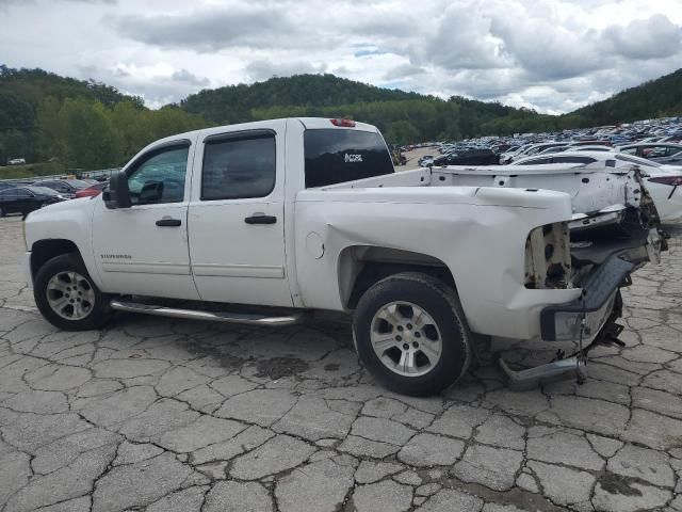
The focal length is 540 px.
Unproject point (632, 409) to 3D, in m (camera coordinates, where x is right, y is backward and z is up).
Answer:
(1.78, -3.28, -0.94)

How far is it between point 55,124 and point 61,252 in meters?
73.5

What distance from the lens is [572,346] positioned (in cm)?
420

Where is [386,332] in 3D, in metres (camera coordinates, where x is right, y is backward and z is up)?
(0.30, -3.59, -0.51)

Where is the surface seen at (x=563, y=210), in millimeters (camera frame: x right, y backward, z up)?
(1230, -2969, 251)

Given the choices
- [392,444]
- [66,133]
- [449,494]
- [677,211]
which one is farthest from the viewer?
[66,133]

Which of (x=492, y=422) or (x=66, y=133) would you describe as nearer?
(x=492, y=422)

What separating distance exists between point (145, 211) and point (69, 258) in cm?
117

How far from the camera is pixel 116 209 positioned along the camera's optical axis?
475cm

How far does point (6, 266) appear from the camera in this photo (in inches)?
377

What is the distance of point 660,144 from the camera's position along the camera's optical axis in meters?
15.9

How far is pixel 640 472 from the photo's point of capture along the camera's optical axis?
8.72 ft

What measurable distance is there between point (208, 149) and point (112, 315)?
2.17 m

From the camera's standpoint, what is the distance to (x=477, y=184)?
4.96 metres

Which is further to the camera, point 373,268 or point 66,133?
point 66,133

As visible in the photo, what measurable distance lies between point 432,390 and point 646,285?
13.2ft

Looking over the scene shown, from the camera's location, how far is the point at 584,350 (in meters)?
3.36

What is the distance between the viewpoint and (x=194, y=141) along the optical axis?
445 cm

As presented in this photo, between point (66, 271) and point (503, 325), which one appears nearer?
point (503, 325)

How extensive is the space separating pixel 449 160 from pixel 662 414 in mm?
4286

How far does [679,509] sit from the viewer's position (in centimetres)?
239

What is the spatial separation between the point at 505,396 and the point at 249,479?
1763 millimetres

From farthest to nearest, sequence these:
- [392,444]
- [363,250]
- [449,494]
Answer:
[363,250] > [392,444] > [449,494]
